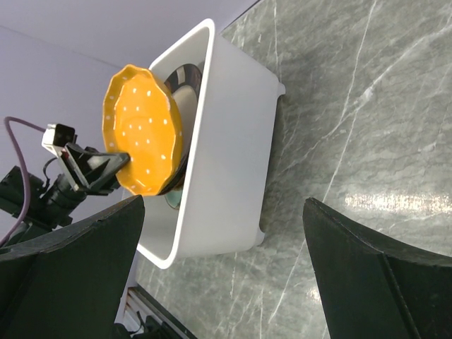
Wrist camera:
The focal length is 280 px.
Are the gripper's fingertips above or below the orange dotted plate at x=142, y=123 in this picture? below
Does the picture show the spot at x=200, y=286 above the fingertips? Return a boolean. false
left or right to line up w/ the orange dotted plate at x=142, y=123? left
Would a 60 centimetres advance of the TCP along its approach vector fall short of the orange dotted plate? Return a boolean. false
